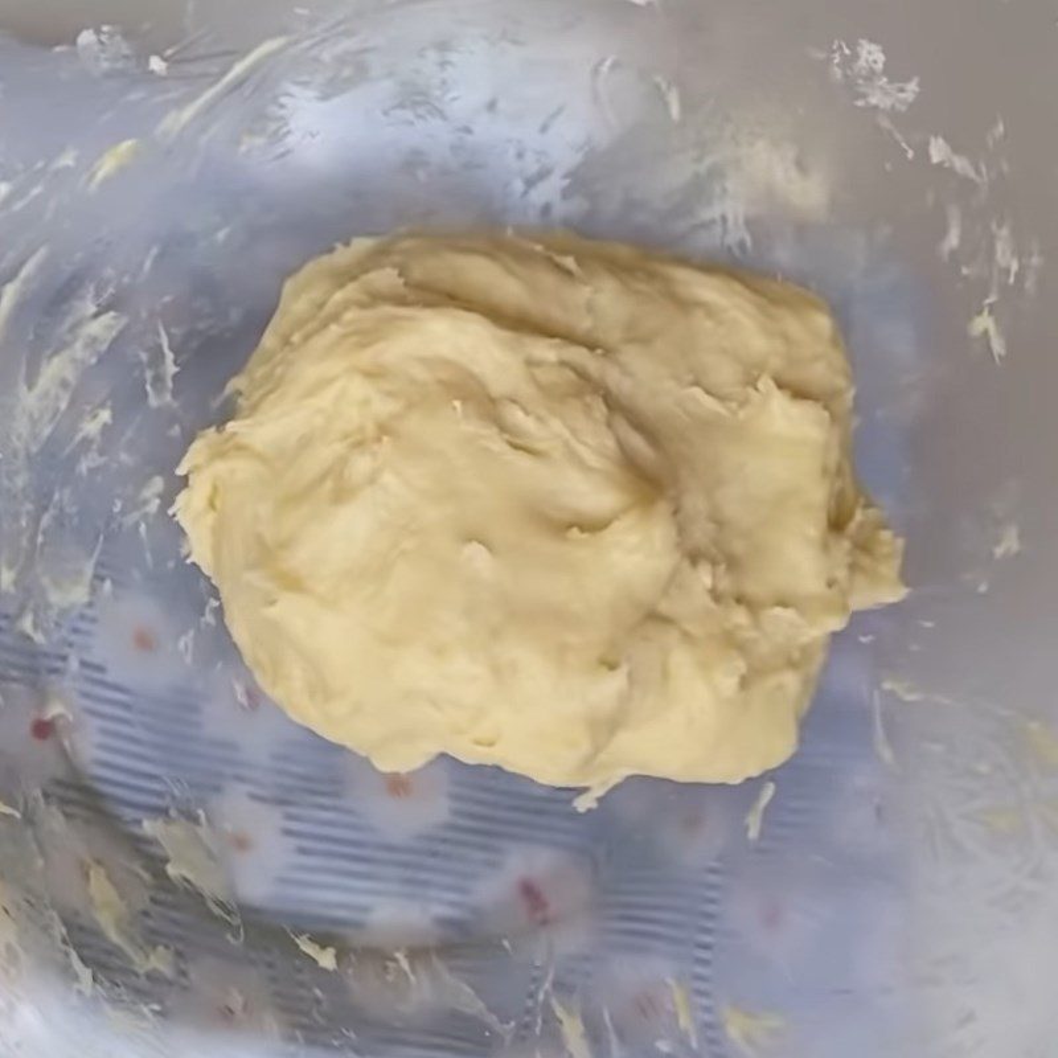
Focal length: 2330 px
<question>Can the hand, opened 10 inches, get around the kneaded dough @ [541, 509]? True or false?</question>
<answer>true</answer>
